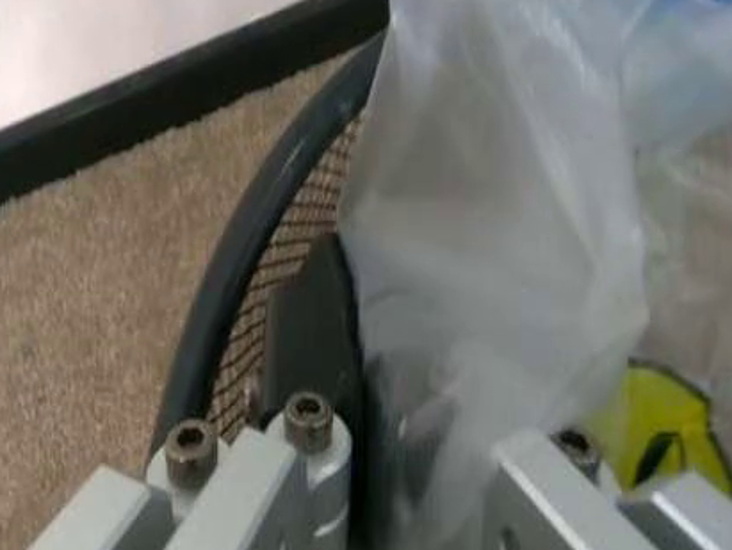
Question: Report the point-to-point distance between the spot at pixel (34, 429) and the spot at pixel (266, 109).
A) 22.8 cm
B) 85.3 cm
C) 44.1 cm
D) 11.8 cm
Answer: A

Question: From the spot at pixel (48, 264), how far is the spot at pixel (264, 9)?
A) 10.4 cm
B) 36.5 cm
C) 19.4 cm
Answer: C

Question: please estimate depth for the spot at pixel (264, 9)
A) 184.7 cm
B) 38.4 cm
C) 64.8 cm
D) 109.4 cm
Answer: B

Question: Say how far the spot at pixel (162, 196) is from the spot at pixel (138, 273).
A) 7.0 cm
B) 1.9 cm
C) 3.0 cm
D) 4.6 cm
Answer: D

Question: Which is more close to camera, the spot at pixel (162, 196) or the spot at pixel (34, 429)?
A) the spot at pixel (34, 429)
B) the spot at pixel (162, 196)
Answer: A

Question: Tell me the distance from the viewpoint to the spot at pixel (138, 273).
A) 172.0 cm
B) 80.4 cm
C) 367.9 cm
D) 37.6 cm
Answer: D

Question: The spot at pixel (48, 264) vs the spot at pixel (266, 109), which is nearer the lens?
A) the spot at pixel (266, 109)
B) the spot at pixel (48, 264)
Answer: B

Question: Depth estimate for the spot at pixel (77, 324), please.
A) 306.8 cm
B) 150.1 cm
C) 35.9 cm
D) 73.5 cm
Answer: C

